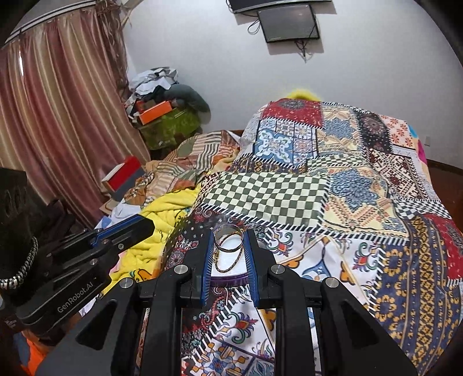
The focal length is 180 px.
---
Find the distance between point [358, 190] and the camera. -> Approximately 269 millimeters.
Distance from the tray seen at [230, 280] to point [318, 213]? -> Approximately 168 millimeters.
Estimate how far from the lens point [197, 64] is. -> Approximately 1285 millimeters.
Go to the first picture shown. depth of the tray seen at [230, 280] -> Approximately 221 millimeters.
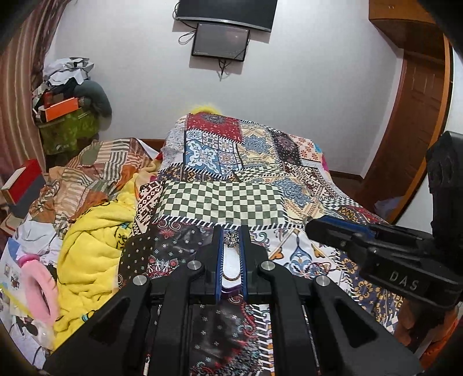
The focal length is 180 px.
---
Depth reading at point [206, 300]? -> Approximately 66 millimeters.
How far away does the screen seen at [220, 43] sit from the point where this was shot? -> Approximately 979 millimeters.
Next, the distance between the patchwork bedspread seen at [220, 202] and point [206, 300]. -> Approximately 291 millimeters.
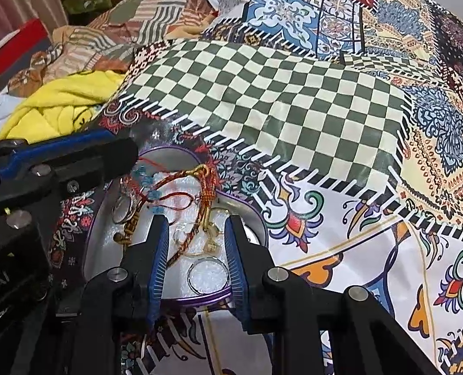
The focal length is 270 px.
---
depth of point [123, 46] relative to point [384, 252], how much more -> Approximately 476 millimeters.
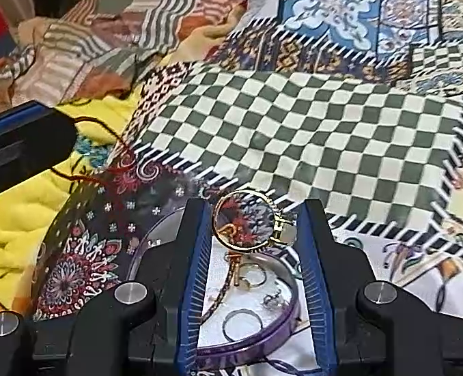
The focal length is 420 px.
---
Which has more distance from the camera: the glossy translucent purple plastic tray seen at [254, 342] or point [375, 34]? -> Point [375, 34].
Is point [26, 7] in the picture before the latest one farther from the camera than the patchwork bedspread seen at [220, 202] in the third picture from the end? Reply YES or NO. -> YES.
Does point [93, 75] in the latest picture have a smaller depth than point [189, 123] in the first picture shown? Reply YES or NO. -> YES.
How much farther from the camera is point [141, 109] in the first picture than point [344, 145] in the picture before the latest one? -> 1156 millimeters.
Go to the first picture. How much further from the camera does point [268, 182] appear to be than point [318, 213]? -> Approximately 103 millimeters.
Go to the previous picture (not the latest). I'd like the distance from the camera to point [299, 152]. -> Approximately 188 millimeters.
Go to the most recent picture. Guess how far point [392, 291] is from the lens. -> Approximately 81 millimeters.
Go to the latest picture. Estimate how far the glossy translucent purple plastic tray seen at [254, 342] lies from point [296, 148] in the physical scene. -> Approximately 145 millimeters.
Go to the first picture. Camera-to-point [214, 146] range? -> Approximately 1000 millimeters.
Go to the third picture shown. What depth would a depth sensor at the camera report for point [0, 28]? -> Approximately 866 millimeters.
